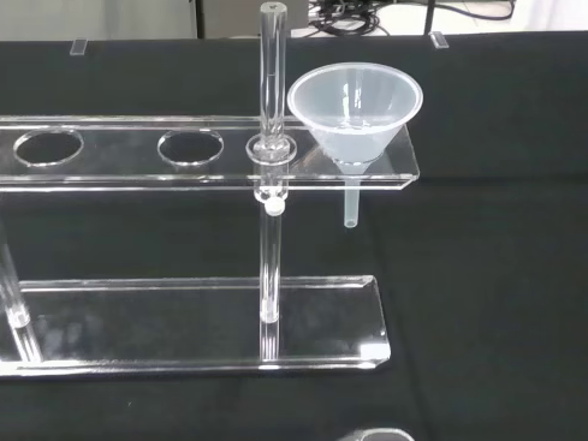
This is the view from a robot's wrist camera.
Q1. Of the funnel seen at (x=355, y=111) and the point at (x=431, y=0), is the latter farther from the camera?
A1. yep

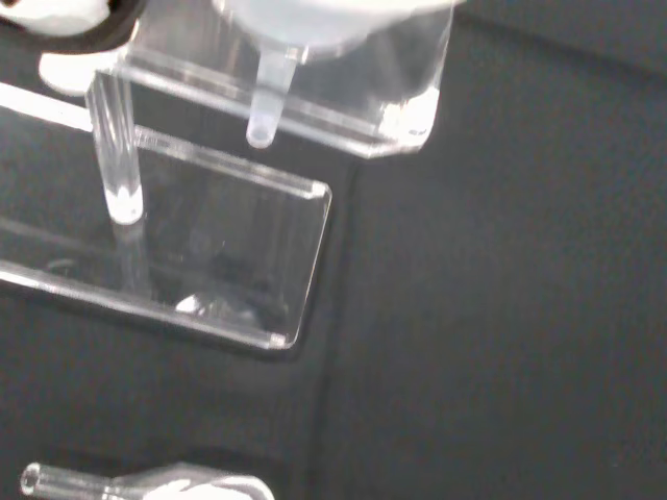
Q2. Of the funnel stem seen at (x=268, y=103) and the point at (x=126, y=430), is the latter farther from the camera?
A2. yep

